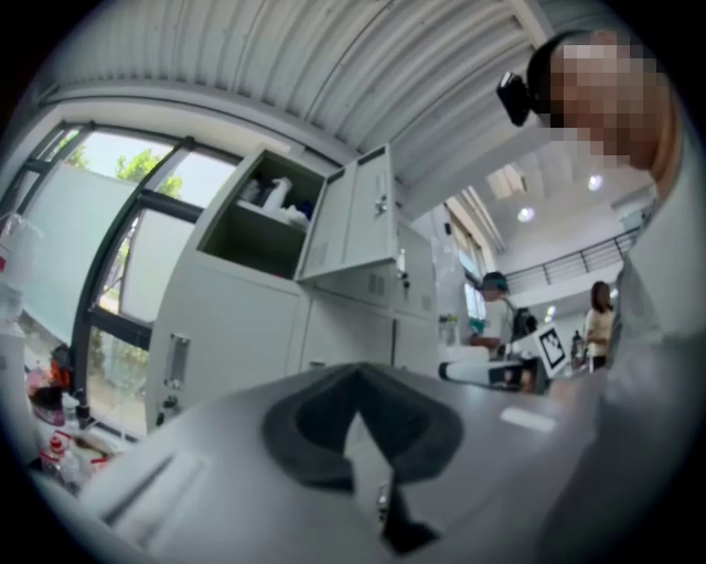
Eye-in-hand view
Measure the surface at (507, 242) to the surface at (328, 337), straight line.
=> roughly 25.6 feet
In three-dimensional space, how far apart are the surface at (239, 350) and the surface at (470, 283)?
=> roughly 14.3 feet
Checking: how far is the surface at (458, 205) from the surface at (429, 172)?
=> roughly 10.8 feet
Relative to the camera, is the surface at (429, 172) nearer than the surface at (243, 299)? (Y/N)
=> N
